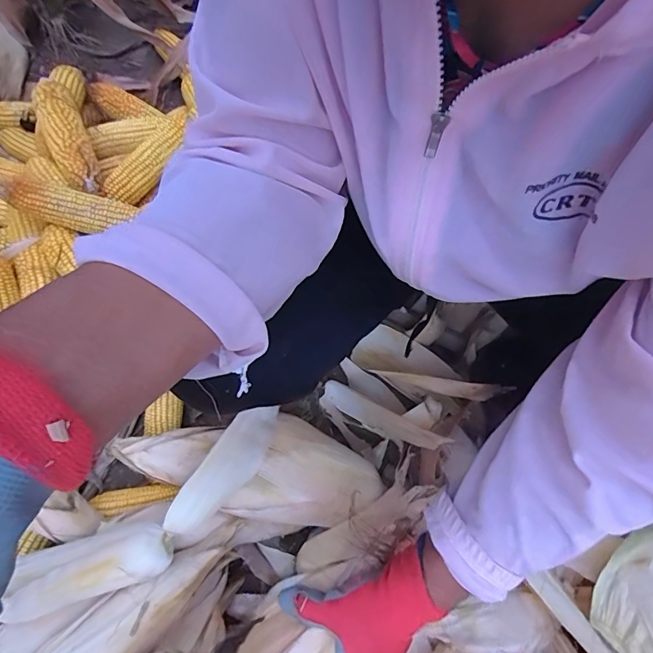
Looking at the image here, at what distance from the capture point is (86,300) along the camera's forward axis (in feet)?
0.557

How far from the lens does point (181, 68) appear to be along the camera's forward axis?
847 millimetres

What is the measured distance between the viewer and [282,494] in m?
0.533

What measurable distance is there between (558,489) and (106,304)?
30.4 cm

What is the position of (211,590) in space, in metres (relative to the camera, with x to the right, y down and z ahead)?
(-0.145, 0.332, 0.547)

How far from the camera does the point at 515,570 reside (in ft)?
1.073

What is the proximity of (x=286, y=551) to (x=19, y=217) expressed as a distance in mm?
604

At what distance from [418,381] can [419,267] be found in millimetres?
355

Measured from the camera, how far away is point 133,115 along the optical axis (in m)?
0.725

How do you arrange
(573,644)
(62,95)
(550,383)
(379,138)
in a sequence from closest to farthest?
(379,138)
(550,383)
(573,644)
(62,95)

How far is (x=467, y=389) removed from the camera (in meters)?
0.588

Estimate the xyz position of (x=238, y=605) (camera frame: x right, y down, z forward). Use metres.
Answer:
(-0.116, 0.368, 0.573)

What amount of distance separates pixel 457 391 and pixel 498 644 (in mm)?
276

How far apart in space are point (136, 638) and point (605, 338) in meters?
0.533

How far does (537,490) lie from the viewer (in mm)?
313

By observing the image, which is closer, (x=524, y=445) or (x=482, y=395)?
(x=524, y=445)

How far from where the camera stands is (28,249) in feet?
1.988

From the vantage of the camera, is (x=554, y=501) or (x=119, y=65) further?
(x=119, y=65)

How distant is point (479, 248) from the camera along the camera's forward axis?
28.8cm

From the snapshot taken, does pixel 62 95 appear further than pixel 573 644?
Yes

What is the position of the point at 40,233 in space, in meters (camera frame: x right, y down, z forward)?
(-0.409, -0.133, 0.610)

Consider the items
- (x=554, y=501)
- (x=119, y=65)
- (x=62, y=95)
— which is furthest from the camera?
(x=119, y=65)

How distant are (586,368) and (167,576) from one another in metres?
0.474
